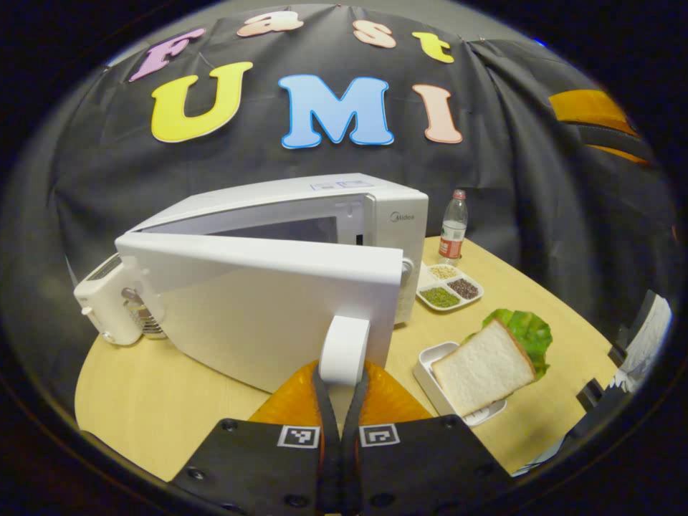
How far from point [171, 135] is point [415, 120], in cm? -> 79.0
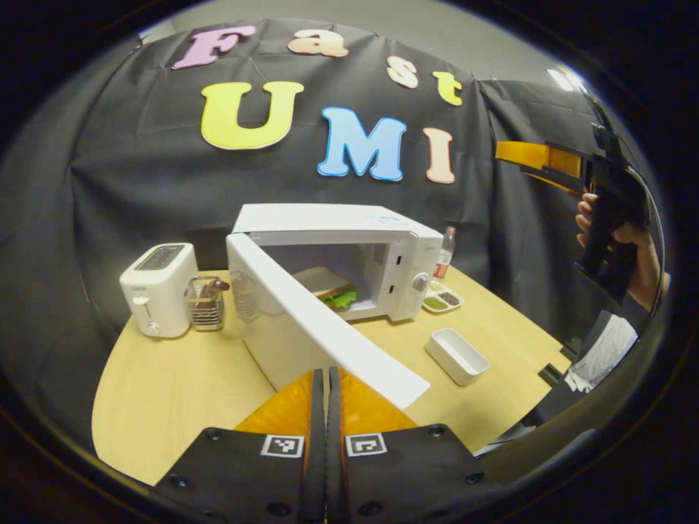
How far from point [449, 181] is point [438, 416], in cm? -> 106.1
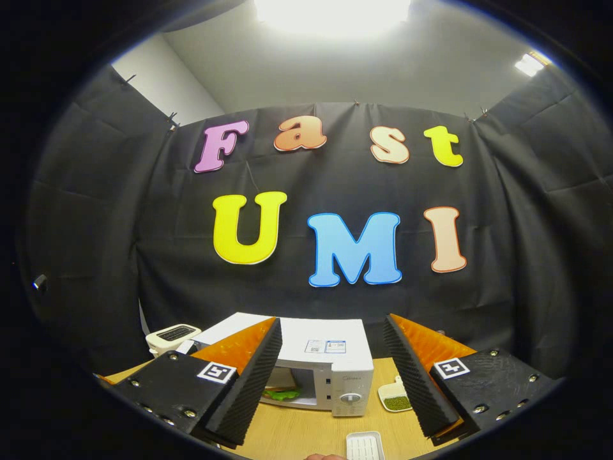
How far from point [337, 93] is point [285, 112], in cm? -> 144.9
